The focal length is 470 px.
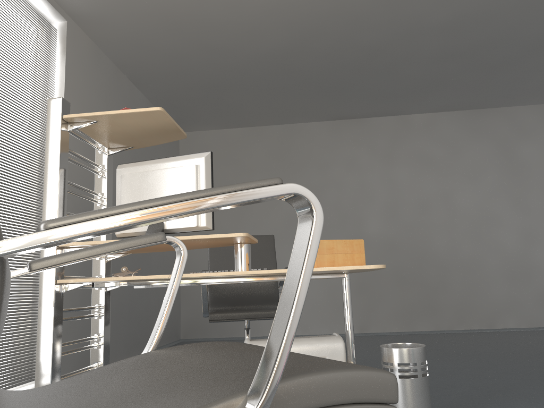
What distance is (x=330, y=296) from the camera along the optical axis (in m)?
6.34

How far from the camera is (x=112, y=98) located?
473 cm

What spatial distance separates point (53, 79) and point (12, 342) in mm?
2038

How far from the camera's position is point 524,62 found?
5202 millimetres

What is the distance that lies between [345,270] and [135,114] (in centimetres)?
116

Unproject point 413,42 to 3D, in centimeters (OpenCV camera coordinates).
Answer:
(140, -159, 466)

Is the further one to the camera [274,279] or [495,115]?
[495,115]

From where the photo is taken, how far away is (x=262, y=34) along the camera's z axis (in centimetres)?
440

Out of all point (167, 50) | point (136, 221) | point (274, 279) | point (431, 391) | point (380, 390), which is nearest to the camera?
point (136, 221)

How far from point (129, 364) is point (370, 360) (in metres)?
3.63

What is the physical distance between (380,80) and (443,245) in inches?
93.6

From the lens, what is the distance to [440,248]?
247 inches

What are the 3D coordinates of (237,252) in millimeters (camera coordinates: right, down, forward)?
(-165, 227, 2228)

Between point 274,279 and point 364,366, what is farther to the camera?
point 274,279

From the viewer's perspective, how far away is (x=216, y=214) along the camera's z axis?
22.0 ft

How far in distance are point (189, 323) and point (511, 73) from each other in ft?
16.8

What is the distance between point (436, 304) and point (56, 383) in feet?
19.6

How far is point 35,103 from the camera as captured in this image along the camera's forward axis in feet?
11.6

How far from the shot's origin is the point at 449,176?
253 inches

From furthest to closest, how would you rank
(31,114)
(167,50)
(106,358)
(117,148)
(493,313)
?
1. (493,313)
2. (167,50)
3. (31,114)
4. (117,148)
5. (106,358)

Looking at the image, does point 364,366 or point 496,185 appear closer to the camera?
point 364,366

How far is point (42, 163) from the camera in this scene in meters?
3.58

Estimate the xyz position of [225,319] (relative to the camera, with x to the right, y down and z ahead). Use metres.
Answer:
(-0.27, 0.66, 2.72)
